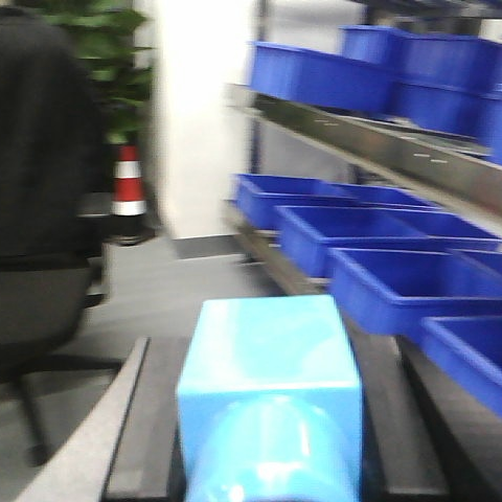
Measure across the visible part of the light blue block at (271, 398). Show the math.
Real size ≈ 3.0 cm
Edges: (178, 398), (361, 398)
Size in pixels = 361 - 178 = 183 px
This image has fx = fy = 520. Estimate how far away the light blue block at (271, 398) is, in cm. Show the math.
Depth = focal length * real size / size in pixels = 520 * 3.0 / 183 = 8.5 cm
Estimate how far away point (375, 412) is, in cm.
8.8
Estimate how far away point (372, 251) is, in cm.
129.2
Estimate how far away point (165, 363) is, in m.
0.101
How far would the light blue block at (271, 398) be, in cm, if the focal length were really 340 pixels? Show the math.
Depth = focal length * real size / size in pixels = 340 * 3.0 / 183 = 5.6 cm
